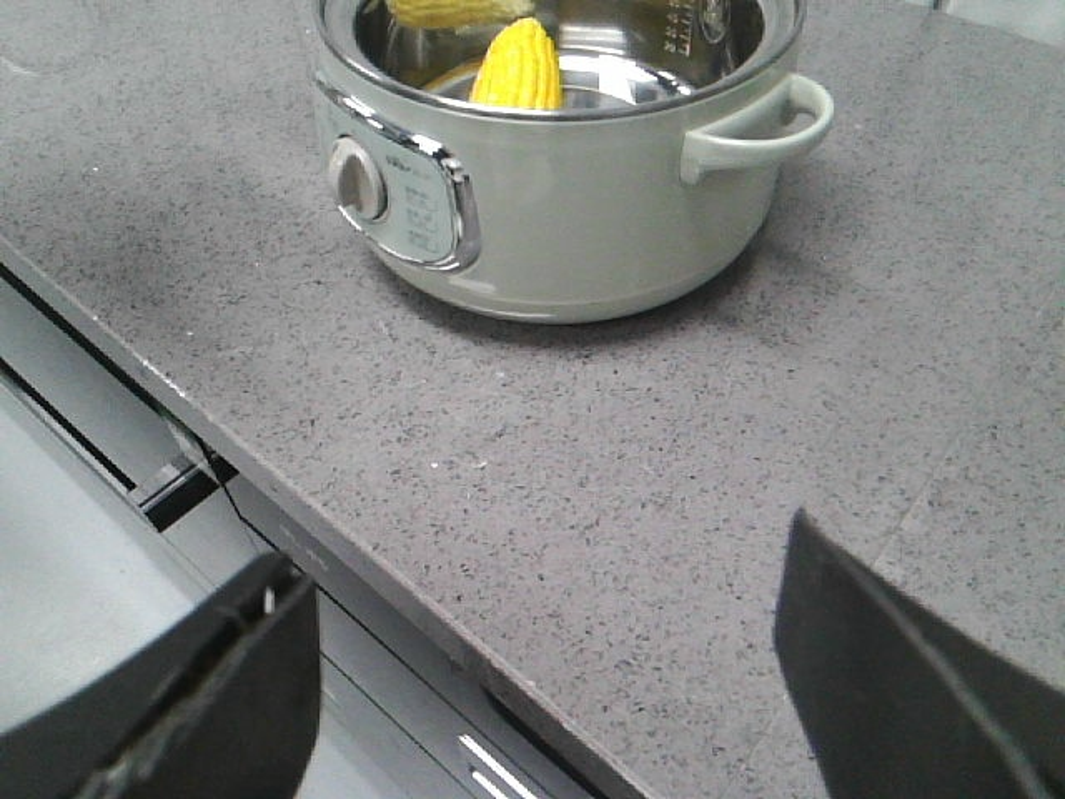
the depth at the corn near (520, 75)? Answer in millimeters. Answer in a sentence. I'd say 429 millimeters.
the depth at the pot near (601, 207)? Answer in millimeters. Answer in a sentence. I'd say 357 millimeters.
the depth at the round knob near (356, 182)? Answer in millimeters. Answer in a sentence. I'd say 380 millimeters.
